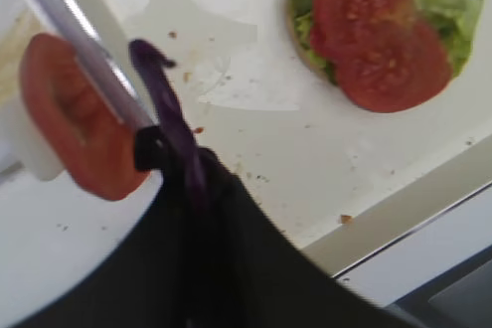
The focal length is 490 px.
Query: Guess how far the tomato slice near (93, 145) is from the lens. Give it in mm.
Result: 227 mm
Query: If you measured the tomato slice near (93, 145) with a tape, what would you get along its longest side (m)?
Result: 0.084 m
